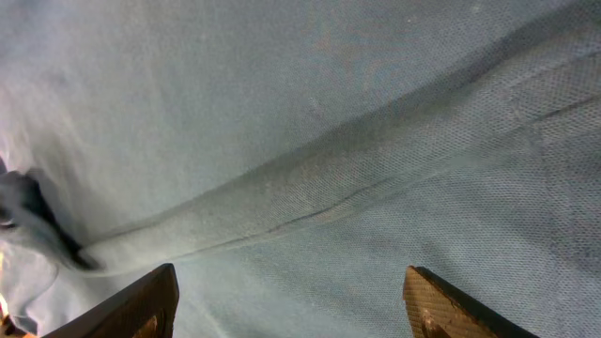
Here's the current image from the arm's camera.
Which object, the point at column 236, row 45 or the point at column 563, row 216, has more distance to the camera?
The point at column 236, row 45.
Do you think the point at column 531, row 125 or the point at column 143, row 28 is closer to the camera?
The point at column 531, row 125.
I want the one farther from the camera, the point at column 179, row 25 or the point at column 532, row 103.
The point at column 179, row 25.
distance from the point at column 531, row 125 to the point at column 536, row 66 (cm)?
Roughly 2.0 cm.
Find the depth of the point at column 536, row 66. Use cm.
Roughly 10.4 cm.
What distance separates the point at column 179, row 25 from the point at column 143, row 28 (cm)?
Roughly 3.8 cm.
